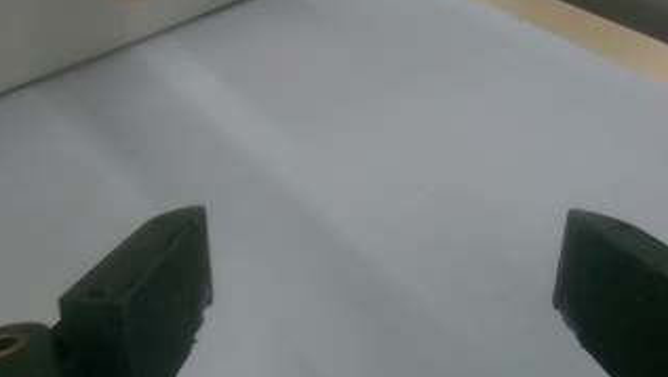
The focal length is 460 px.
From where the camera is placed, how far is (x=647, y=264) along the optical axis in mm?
72

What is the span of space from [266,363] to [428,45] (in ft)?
0.859

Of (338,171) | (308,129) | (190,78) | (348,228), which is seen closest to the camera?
(348,228)

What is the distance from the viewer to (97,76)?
0.324 m

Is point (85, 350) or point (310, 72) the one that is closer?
point (85, 350)

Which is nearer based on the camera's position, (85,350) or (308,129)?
(85,350)

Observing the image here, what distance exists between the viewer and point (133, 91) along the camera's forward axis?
314 millimetres

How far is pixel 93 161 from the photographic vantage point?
0.891 ft

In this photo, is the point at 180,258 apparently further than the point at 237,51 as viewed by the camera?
No

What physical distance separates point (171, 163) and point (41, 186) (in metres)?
0.072

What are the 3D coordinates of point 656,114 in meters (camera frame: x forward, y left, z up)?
(0.297, -0.212, 0.049)

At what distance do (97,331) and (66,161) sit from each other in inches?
9.68

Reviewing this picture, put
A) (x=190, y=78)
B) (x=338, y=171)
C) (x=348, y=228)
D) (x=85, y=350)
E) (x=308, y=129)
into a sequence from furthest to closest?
(x=190, y=78) → (x=308, y=129) → (x=338, y=171) → (x=348, y=228) → (x=85, y=350)

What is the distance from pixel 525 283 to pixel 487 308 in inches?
0.97

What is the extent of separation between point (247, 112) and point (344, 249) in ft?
0.402

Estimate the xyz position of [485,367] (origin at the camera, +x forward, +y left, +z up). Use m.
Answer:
(0.191, -0.064, -0.076)

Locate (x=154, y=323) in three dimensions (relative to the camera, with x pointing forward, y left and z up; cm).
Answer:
(7.3, 2.8, -2.1)

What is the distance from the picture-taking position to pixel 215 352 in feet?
0.645

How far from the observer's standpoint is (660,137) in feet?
0.925

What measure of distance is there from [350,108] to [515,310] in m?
0.161

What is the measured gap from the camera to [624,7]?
1685mm

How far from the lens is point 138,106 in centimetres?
30.4

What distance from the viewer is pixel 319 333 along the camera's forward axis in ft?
0.663
